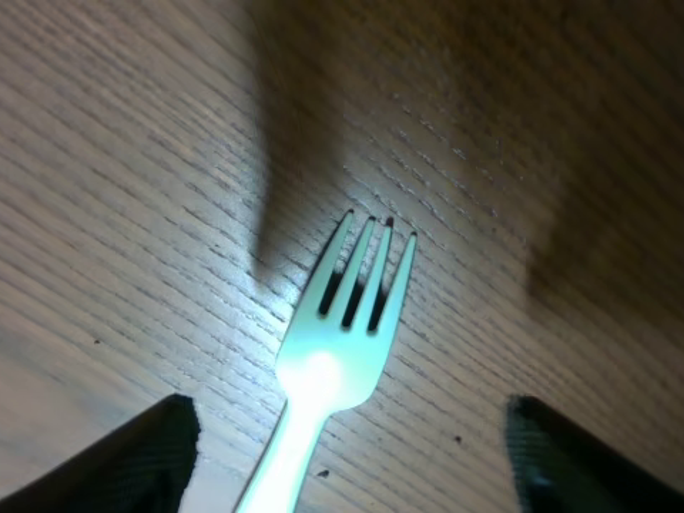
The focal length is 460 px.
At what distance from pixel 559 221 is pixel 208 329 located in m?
0.09

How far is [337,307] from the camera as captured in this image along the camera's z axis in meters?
0.11

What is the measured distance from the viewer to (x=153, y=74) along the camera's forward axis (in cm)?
10.0

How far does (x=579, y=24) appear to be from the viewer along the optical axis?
0.09 meters

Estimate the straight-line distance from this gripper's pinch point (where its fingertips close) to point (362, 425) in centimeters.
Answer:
4.6

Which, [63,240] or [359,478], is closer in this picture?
[63,240]

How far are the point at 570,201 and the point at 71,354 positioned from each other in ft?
0.47

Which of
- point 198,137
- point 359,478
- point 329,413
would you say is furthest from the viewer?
point 359,478

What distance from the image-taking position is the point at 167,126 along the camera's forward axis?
0.10 meters

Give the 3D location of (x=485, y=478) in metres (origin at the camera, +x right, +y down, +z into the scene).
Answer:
(0.044, 0.069, 0.142)

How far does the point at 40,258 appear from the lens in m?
0.12

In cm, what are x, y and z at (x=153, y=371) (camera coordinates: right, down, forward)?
(-5.7, 3.4, 13.9)

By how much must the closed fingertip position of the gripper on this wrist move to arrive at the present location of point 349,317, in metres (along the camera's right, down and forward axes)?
(0.002, -0.019, 0.017)

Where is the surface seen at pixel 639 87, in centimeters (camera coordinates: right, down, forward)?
(5.8, -3.3, 8.9)

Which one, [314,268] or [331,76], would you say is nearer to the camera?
[331,76]

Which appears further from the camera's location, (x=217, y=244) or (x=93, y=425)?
(x=93, y=425)

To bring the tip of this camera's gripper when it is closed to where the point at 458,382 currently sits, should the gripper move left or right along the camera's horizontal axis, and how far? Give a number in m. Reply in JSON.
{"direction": "right", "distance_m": 0.032}

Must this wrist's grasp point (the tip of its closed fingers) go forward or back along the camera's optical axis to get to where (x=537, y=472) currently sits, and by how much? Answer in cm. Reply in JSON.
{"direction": "back", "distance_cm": 2.2}

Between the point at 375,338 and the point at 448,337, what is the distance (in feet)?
0.07

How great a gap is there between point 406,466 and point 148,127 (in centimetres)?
12.1

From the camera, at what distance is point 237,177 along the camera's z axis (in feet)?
0.35

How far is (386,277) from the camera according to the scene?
0.370 feet

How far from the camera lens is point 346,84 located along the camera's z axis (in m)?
0.10

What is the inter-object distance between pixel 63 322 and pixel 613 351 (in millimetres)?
151

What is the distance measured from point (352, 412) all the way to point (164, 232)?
0.07 meters

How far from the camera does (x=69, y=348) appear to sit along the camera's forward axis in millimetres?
139

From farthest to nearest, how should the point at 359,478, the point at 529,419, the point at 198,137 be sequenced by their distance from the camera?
1. the point at 359,478
2. the point at 198,137
3. the point at 529,419
